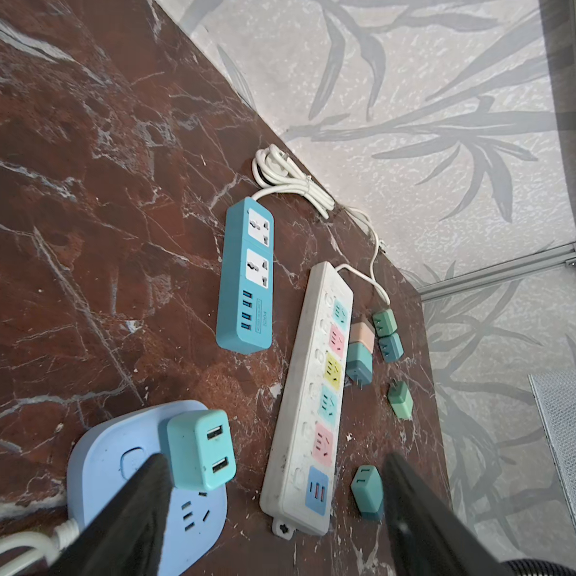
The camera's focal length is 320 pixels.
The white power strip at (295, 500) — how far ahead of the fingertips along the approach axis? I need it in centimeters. about 12.5 centimeters
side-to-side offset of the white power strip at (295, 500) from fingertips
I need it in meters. right by 0.020 meters
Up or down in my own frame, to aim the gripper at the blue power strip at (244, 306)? down
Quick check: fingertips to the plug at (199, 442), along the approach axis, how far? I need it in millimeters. about 74 millimeters
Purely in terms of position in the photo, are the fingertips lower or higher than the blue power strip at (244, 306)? lower
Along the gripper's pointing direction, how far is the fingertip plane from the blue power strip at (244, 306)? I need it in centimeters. about 21.5 centimeters
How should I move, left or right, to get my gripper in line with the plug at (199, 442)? left
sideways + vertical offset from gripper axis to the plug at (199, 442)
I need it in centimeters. left by 4.5 centimeters, down by 7.8 centimeters
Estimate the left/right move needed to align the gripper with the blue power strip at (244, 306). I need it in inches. left by 1.1 inches
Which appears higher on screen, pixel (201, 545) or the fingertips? the fingertips
